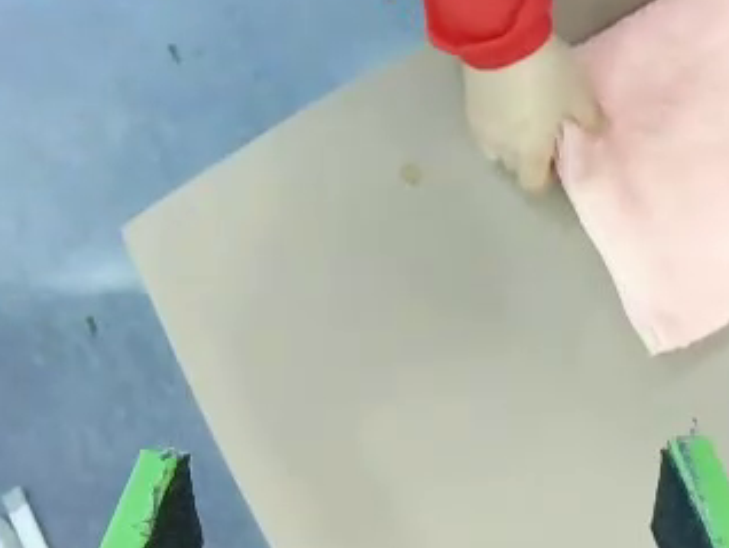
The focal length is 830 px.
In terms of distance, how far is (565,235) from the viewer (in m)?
0.656

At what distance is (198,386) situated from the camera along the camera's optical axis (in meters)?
0.717

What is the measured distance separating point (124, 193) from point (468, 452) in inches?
51.64

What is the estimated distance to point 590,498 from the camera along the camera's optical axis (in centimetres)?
62.6

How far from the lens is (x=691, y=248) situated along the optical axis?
621mm

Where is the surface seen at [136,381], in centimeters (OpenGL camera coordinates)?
(-48.6, -23.0, -171.7)

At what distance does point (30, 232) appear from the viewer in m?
1.827

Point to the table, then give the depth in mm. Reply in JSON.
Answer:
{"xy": [390, 361], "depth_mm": 679}

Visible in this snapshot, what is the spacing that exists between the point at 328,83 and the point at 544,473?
3.935 ft

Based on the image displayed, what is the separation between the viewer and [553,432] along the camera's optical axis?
25.18 inches

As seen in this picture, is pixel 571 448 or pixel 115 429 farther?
pixel 115 429

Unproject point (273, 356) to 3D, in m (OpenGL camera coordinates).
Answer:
(-0.077, -0.070, -0.704)

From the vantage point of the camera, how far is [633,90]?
0.646 metres

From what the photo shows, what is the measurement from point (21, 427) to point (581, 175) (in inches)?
60.89

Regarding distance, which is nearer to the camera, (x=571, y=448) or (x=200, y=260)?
(x=571, y=448)

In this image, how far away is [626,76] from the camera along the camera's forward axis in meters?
0.649

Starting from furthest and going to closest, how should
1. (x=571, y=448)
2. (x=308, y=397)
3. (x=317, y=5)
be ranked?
(x=317, y=5)
(x=308, y=397)
(x=571, y=448)

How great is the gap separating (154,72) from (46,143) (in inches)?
12.45
